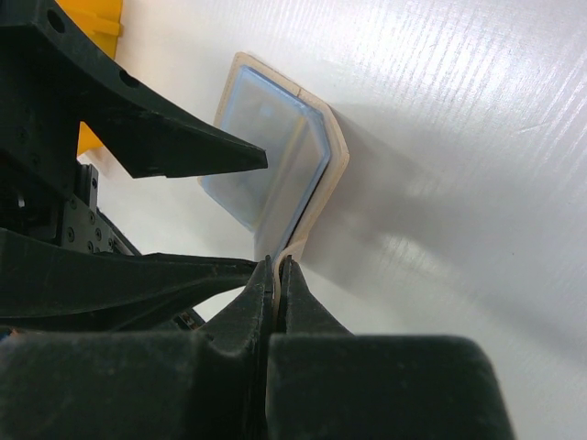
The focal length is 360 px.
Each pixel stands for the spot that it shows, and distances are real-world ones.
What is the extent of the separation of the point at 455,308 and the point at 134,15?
33.8cm

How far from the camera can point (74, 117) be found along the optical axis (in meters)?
0.157

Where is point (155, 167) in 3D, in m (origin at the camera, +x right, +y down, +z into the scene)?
(-0.077, -0.030, 0.195)

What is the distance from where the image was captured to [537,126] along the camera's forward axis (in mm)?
147

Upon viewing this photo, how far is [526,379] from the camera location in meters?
0.165

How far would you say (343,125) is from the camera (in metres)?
0.202

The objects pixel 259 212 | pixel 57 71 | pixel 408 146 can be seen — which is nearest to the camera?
pixel 57 71

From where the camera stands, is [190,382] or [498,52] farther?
[498,52]

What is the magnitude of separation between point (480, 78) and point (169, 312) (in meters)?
0.180

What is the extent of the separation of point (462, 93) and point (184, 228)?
0.237 metres

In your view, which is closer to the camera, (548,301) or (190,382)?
(190,382)

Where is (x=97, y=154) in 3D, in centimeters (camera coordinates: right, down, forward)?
(-21.6, -7.4, 38.9)

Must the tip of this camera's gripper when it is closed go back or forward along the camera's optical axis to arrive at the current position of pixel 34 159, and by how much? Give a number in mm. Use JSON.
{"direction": "back", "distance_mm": 23}

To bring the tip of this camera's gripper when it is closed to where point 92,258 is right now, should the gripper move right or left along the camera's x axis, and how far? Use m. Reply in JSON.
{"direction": "left", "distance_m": 0.060}

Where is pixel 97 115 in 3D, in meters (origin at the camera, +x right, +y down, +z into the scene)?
(-0.086, -0.047, 0.155)

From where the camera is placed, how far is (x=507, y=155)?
0.156 meters

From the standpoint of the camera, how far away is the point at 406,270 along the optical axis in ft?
0.632

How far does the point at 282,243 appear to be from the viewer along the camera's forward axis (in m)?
0.169

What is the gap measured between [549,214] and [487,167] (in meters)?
0.032

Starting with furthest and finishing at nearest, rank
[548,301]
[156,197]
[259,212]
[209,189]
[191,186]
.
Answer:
[156,197], [191,186], [209,189], [259,212], [548,301]

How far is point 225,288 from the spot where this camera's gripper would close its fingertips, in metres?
0.044

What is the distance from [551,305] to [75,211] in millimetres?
209

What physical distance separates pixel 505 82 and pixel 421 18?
50 millimetres

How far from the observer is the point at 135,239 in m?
0.368

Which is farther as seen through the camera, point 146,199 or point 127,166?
point 146,199

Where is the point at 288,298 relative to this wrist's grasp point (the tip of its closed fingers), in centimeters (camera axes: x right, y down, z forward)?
(0.4, 0.2, -4.7)

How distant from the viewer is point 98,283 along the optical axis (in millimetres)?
116
